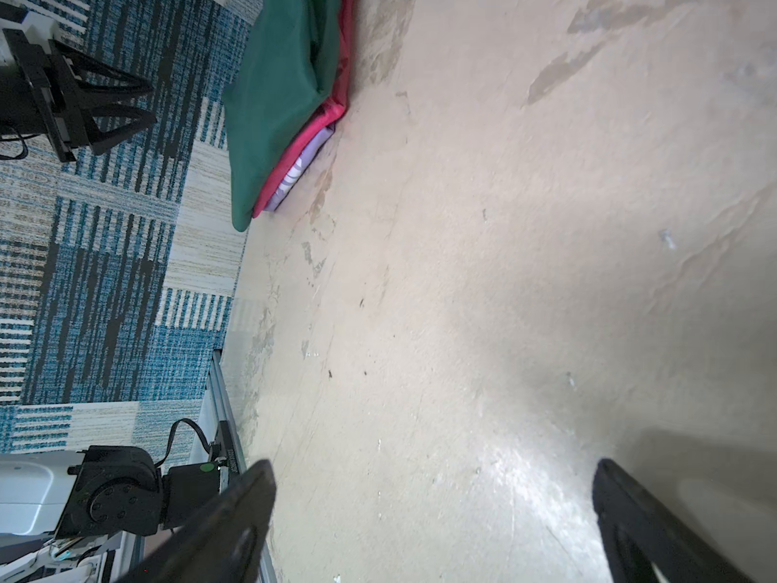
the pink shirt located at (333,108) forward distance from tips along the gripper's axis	28 centimeters
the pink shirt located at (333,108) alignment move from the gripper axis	9 centimeters left, 9 centimeters up
